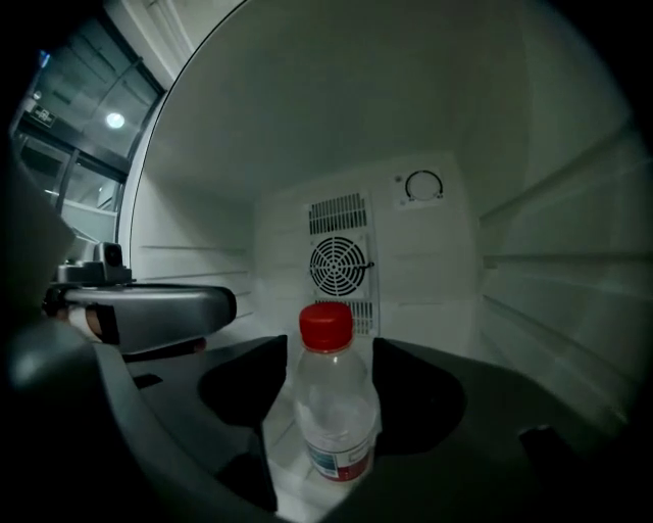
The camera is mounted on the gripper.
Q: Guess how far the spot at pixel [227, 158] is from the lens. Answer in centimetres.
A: 14.2
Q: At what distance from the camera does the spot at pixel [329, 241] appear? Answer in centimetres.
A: 21.3
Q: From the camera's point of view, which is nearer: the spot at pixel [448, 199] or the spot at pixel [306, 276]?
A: spot at pixel [448, 199]
